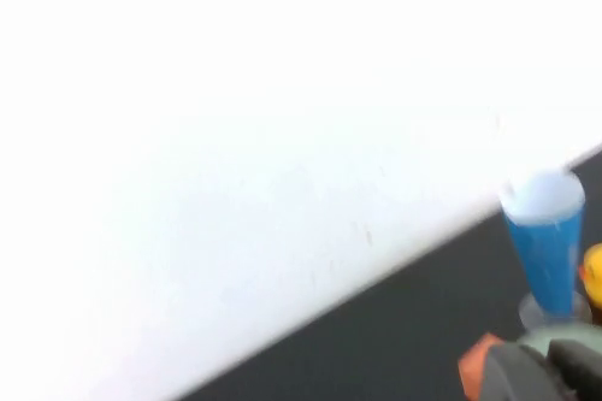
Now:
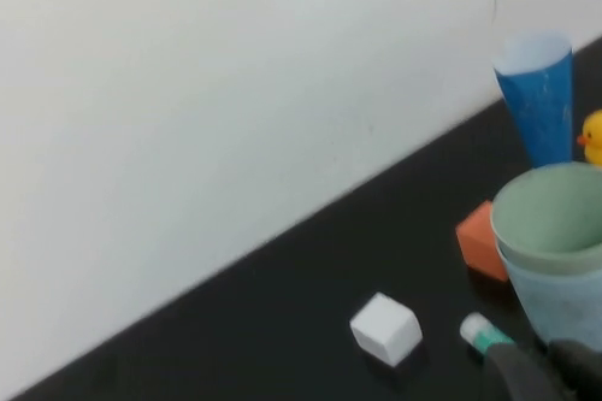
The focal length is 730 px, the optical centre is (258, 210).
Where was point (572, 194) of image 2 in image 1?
hidden
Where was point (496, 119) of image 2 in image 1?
[495, 232]
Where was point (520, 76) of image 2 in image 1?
[532, 227]
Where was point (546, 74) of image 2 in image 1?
[557, 226]
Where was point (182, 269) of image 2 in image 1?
[174, 376]
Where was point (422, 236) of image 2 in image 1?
[421, 361]
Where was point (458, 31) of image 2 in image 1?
[461, 146]
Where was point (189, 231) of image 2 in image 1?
[183, 340]
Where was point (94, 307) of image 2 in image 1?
out of view
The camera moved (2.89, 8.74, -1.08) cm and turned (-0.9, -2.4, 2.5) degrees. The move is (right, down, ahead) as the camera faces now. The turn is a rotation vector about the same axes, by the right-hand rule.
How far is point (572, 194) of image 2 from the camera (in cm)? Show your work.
In image 1: hidden, so can't triangulate
Depth ≈ 44.9 cm
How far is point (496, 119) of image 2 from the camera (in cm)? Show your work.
In image 1: (495, 232)
Lens distortion: small
With the camera's turn undone = (495, 232) rotated by (0.9, 2.4, -2.5) degrees = (530, 210)
Parallax in y = 210 - 119 = 91 px
Pixels from centre = 210 - 210 = 0 px
Depth = (focal length · move down - pixels from centre · move ahead) / parallax = (730 · 8.74 - 0 · (-1.08)) / 91 = (6380.2 - 0) / 91 = 6380.2 / 91 = 70.1 cm
